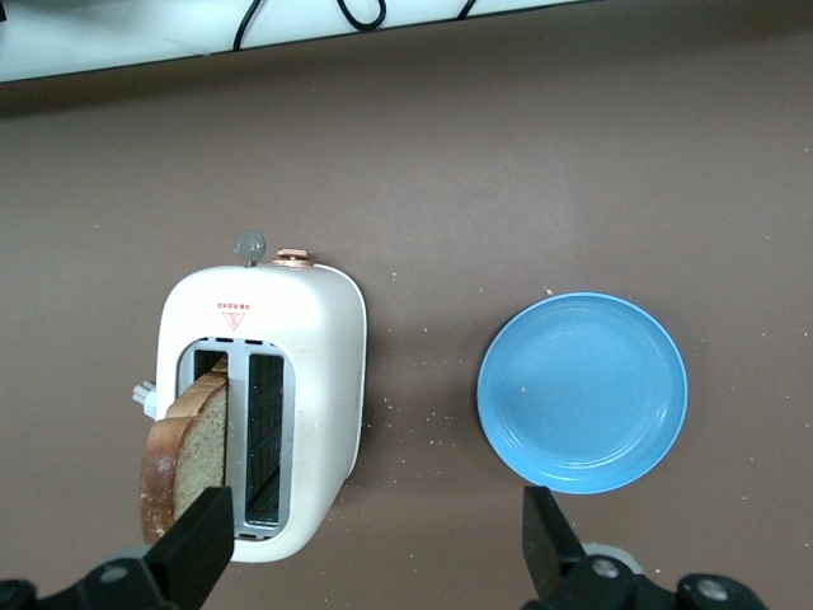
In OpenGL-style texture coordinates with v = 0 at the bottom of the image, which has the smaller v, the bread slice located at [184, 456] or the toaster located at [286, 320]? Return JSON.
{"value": "the bread slice"}
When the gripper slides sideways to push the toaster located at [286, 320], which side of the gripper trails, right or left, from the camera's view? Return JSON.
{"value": "right"}
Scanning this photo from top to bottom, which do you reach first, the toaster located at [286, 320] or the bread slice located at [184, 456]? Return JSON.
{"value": "the toaster"}
